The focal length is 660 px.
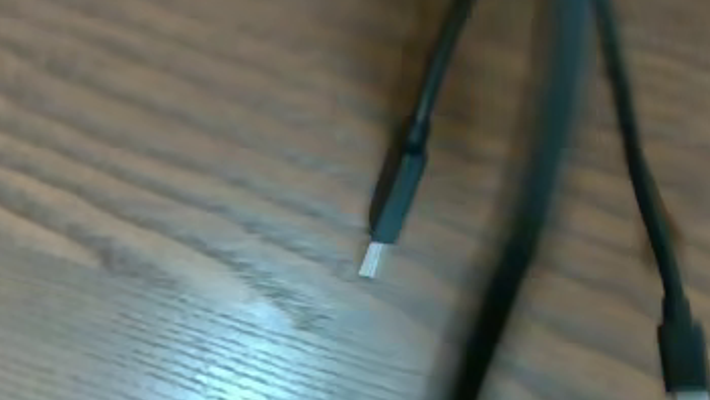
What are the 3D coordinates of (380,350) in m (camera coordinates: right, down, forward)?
(0.007, 0.045, 0.195)

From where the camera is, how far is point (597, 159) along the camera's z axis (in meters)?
0.186

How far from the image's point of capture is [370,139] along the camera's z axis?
0.616 feet

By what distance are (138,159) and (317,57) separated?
0.194 feet

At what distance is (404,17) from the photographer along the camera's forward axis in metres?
0.183

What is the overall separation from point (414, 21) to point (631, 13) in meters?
0.058

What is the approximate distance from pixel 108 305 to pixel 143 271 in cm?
1.6

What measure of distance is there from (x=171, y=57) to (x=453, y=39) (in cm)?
7.8

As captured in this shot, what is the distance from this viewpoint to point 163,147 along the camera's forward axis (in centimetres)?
19.1

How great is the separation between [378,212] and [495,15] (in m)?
0.062

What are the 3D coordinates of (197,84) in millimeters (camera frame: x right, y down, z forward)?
(-44, -32, 188)

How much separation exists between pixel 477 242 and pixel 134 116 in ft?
0.343

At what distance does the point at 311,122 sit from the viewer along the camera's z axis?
0.188 m

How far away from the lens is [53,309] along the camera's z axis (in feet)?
0.651

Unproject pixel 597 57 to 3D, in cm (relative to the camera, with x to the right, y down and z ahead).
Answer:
(6.5, -3.8, 18.2)

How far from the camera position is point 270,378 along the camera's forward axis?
19.8 centimetres

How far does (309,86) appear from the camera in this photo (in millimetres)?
187

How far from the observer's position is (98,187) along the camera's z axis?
19.3 centimetres
